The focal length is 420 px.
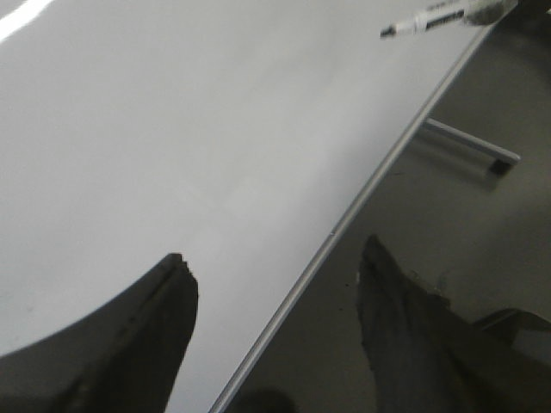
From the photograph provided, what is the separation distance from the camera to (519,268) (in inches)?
40.06

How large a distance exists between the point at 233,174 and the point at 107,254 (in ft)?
0.441

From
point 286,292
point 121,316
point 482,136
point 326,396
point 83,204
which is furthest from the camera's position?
point 482,136

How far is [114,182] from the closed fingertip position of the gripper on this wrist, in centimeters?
27.1

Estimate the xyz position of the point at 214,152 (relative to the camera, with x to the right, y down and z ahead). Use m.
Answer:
(-0.058, -0.034, 0.400)

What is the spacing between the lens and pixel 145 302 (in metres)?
0.084

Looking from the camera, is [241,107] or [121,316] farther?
[241,107]

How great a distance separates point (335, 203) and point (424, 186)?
0.744 m

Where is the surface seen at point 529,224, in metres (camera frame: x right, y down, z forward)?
(0.632, 0.090, 1.071)

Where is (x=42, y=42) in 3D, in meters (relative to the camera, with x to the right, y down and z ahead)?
(-0.165, -0.104, 0.304)

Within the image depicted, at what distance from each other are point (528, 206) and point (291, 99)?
3.031 feet

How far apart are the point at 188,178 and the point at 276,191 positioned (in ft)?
0.328

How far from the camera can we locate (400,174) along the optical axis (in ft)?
3.886

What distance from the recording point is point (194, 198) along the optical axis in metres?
0.395

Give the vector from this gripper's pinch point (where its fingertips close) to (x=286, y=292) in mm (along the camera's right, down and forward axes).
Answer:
(12, 81, 354)

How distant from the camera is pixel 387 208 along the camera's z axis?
1.137m

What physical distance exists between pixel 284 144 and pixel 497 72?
3.732 ft

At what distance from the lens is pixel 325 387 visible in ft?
3.058

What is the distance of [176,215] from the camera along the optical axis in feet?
1.275

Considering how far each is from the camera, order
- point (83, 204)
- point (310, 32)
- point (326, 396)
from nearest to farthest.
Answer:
point (83, 204) → point (310, 32) → point (326, 396)

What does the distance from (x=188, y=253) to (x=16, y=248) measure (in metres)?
0.140

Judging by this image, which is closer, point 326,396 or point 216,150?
point 216,150

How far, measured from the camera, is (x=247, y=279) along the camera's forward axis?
0.442m

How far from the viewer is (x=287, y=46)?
1.379ft

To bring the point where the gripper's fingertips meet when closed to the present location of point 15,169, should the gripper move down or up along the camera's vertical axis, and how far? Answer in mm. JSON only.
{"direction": "up", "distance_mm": 47}

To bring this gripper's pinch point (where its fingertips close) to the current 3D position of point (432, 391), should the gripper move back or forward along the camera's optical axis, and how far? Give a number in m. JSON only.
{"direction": "back", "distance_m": 0.048}

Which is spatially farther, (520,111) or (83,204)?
(520,111)
